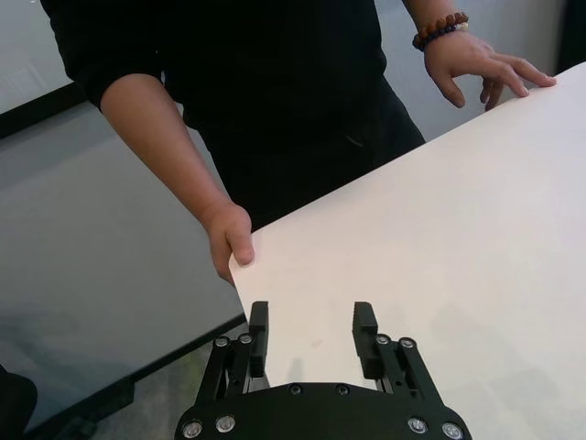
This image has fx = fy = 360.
Checking: how far is the spot at (520, 239) from my camera right now?
=> around 273 mm
Say the depth of the spot at (128, 296).
=> around 1336 mm
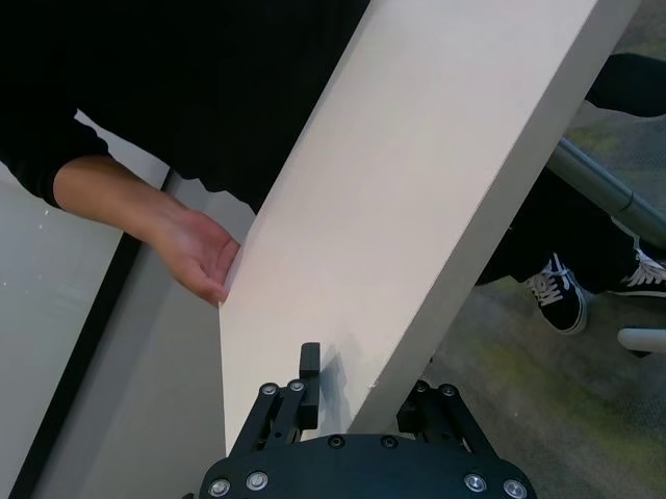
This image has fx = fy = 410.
Checking: how far is the spot at (176, 331) from my camera right now?
=> around 1258 mm
Say the depth of the spot at (624, 133).
=> around 1070 mm
